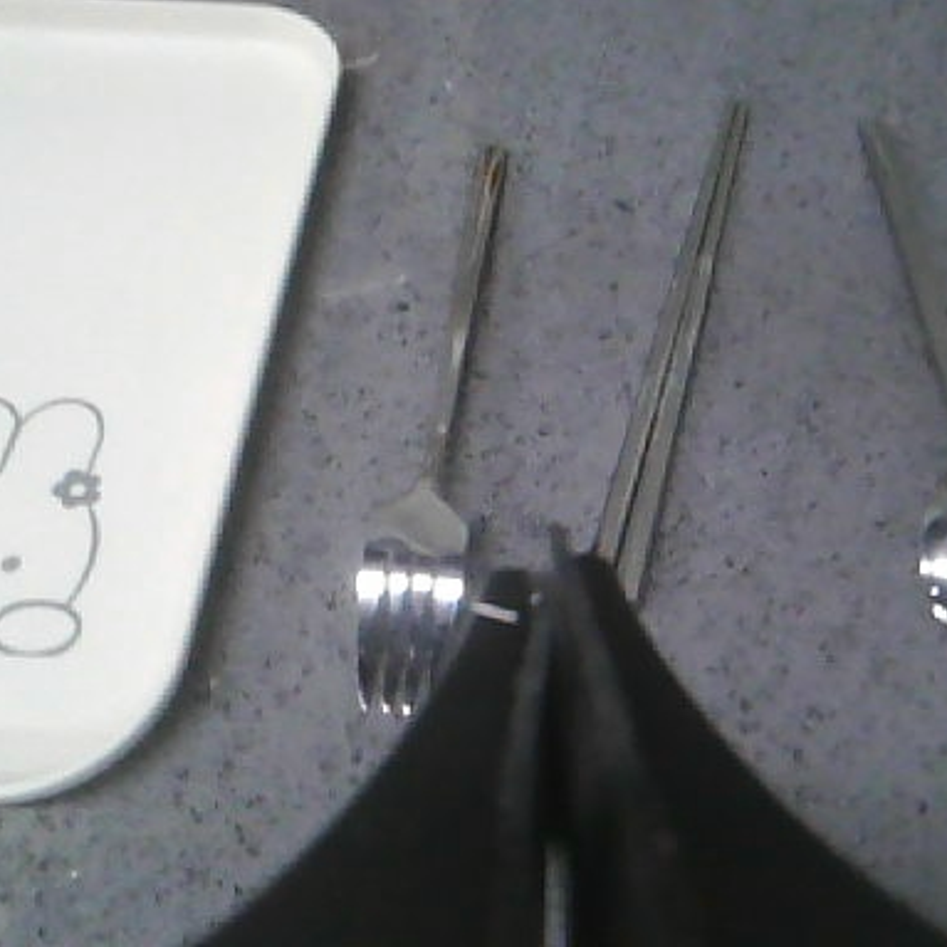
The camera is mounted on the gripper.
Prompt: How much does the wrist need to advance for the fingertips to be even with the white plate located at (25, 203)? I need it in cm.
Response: Approx. 25.9 centimeters.

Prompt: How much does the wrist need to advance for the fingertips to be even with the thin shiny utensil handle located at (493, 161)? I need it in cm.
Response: Approx. 27.8 centimeters.

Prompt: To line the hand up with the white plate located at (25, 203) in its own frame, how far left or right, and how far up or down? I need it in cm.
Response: Left 15.7 centimeters and down 2.4 centimeters.

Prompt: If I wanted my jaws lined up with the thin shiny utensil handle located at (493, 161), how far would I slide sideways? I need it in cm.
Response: Left 1.7 centimeters.

